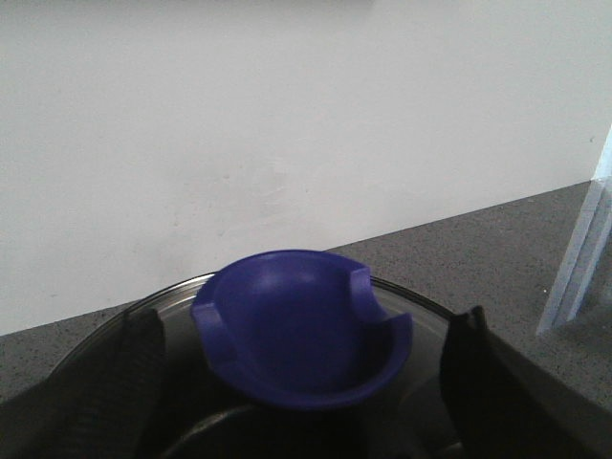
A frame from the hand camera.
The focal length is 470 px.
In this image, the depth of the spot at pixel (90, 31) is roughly 0.309 meters.
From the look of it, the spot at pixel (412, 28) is 0.422 meters from the camera.
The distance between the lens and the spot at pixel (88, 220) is 0.363 meters.
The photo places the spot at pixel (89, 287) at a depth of 0.390 meters.
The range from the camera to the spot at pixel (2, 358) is 0.351 meters.
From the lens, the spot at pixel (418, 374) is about 0.218 meters away.
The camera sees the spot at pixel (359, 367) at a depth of 0.127 meters.
